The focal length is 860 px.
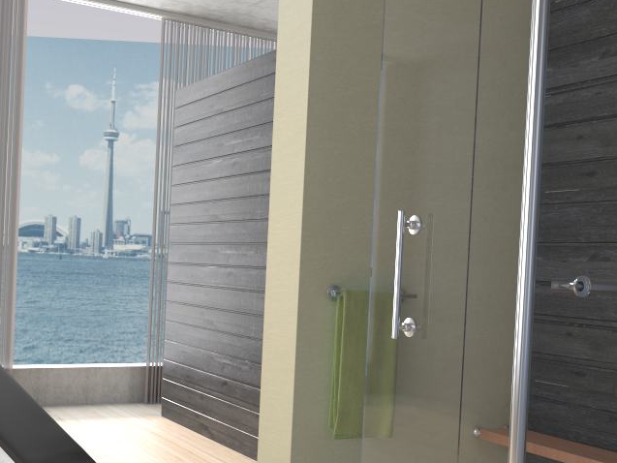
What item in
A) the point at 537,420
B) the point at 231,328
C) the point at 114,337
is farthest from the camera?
the point at 114,337

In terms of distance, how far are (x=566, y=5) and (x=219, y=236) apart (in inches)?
134

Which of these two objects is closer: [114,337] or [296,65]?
[296,65]

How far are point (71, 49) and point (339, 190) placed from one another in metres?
34.7

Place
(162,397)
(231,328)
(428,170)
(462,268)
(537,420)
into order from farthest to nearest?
(162,397) > (231,328) > (428,170) > (462,268) > (537,420)

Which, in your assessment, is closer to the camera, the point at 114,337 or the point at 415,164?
the point at 415,164

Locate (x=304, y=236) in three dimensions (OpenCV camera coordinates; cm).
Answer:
(-1, 2, 243)

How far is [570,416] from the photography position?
1767 millimetres

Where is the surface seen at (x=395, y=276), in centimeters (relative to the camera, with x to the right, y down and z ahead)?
(20, 10, 199)

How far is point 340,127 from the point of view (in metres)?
2.49

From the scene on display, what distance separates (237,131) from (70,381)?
223 centimetres

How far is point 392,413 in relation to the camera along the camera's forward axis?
6.71 feet

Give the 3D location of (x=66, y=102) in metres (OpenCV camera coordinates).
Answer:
(-9.76, -5.19, 34.95)

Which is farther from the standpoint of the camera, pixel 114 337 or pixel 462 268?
pixel 114 337

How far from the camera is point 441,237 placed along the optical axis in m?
1.94

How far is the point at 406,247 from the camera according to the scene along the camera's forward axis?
2045 mm

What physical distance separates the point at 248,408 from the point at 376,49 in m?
2.53

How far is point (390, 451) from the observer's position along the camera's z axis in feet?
6.70

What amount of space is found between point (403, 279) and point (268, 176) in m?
2.52

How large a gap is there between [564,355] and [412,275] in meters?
0.41

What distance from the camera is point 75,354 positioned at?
3453 cm

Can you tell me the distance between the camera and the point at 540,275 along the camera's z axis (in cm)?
172

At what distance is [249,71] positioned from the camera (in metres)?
4.76
